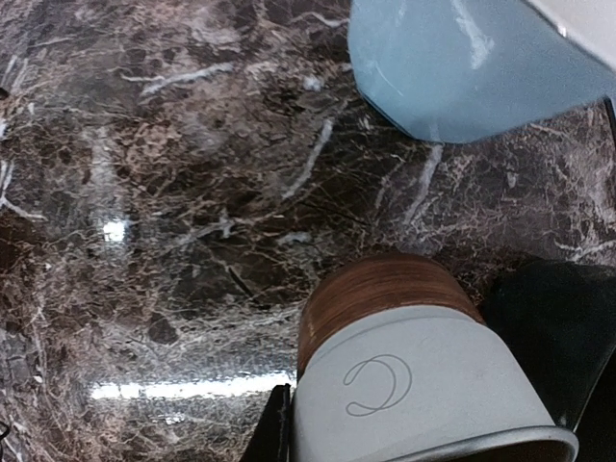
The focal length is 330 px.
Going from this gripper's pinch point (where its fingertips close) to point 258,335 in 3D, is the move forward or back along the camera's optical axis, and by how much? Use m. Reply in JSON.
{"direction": "forward", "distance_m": 0.056}

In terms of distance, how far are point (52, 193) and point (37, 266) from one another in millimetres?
44

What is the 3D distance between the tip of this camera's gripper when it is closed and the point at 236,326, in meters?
0.06

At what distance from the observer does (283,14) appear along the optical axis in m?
0.14

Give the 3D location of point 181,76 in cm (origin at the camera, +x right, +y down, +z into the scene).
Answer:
(-5.8, -7.6, 14.3)

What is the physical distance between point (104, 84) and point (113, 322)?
12.7 cm

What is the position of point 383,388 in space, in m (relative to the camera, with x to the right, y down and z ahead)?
(0.018, 0.034, 0.064)

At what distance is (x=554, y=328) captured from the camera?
0.304 ft

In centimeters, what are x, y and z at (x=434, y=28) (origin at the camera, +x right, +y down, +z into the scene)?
(2.7, -4.1, 5.4)

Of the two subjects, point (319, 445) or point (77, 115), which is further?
point (77, 115)

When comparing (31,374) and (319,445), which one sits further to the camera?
(31,374)

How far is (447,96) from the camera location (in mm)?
76

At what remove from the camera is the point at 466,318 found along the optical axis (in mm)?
83

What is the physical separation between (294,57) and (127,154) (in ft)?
0.31

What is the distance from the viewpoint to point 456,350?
0.07 m

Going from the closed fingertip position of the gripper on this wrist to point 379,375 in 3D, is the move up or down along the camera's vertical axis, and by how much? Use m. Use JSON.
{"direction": "up", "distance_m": 0.020}

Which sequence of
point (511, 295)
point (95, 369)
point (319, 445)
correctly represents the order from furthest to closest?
point (95, 369) → point (511, 295) → point (319, 445)

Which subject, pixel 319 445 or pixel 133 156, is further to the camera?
pixel 133 156

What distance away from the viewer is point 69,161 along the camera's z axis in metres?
0.15

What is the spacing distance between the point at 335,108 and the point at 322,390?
0.388 ft

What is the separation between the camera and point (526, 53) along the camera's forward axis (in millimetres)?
42

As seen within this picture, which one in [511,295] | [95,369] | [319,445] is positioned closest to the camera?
[319,445]

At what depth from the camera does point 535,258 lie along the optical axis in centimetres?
14.6

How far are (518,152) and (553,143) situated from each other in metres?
0.03

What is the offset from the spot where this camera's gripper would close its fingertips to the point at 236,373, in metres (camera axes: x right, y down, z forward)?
(-0.031, 0.018, 0.057)

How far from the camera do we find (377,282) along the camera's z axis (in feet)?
0.33

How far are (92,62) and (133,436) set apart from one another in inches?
8.58
